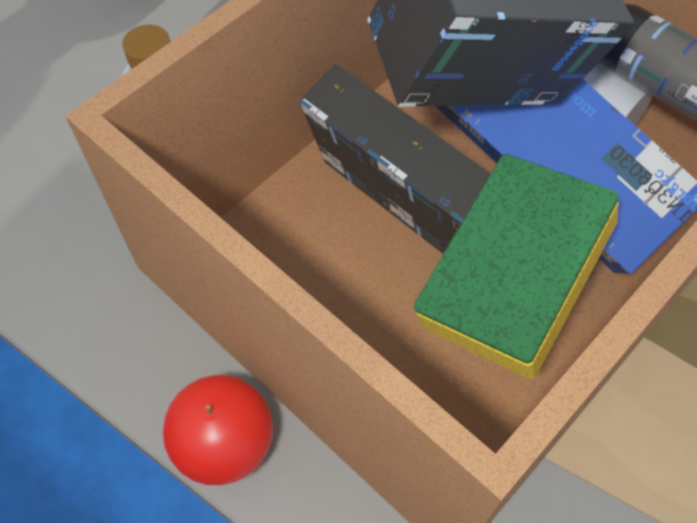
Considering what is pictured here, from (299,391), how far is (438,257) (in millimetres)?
167

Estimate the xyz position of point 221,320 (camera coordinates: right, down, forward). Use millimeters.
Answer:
(-79, 36, 494)

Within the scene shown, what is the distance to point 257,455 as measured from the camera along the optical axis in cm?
47.4

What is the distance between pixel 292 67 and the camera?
0.55 m

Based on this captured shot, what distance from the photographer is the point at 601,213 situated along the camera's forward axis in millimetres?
435

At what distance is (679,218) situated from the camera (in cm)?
50.9

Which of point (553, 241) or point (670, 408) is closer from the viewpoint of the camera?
point (553, 241)

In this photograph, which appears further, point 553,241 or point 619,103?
point 619,103

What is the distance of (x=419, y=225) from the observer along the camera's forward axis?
22.34 inches

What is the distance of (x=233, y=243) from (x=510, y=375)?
0.23m

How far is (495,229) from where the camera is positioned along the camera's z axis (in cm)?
44.7

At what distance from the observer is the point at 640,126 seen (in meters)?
0.64

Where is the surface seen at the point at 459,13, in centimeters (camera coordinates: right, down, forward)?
(5.5, -12.3, 39.4)

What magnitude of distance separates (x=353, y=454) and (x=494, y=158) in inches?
9.30

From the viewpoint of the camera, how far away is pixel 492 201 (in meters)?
0.46

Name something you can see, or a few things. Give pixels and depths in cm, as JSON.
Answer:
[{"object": "sponge", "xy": [518, 263], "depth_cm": 43.4}]

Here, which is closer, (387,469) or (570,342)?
(387,469)

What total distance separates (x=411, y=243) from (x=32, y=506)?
95.4cm
